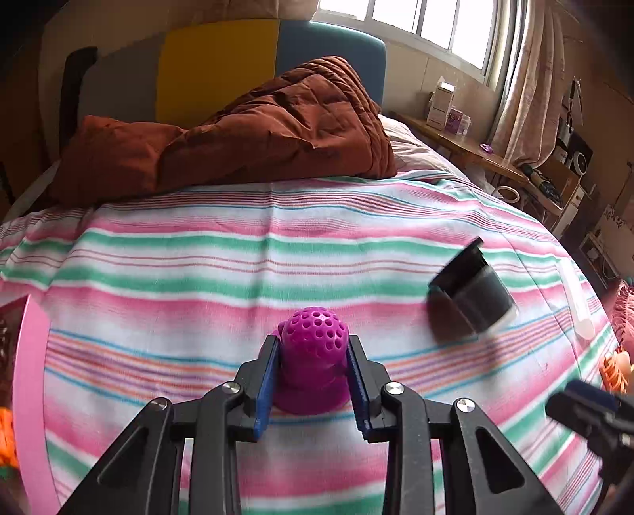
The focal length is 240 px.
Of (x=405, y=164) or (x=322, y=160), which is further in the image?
(x=405, y=164)

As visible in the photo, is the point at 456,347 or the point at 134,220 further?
the point at 134,220

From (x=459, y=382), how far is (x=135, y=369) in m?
0.197

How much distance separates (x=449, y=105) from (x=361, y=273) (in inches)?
37.92

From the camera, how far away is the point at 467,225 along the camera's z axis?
10.06 inches

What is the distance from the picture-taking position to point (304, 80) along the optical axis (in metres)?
0.311

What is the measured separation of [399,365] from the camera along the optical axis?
0.438 ft

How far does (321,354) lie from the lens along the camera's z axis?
0.309 ft

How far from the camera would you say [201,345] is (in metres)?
0.123

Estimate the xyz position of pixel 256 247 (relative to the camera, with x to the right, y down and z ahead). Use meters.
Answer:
(-0.042, -0.022, 0.182)

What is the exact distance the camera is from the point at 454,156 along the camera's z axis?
62.2 centimetres

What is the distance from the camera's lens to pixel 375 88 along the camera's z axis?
2.025 ft

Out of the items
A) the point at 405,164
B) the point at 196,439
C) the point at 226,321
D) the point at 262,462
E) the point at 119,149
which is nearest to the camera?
the point at 196,439

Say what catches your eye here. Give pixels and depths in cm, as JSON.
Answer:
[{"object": "perforated purple knob", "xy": [312, 356], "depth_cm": 9.4}, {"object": "striped bedspread", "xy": [317, 246], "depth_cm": 19.2}]

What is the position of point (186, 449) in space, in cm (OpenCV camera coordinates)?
(-6.1, 8.5, 8.6)

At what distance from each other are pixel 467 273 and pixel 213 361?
0.545 feet

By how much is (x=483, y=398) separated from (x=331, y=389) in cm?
10.9

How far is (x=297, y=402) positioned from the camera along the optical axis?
11.0cm
